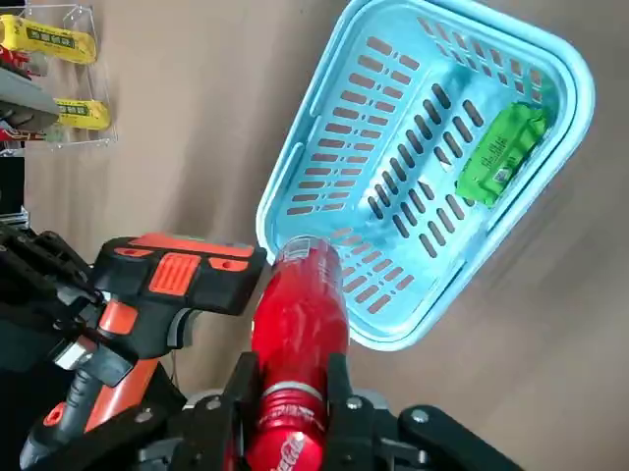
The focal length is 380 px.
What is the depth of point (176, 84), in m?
0.763
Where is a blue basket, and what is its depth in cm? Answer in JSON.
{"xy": [416, 76], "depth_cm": 47.8}
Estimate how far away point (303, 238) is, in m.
0.247
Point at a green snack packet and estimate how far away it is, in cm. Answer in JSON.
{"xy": [521, 125], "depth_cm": 40.1}
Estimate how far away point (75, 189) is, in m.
1.073
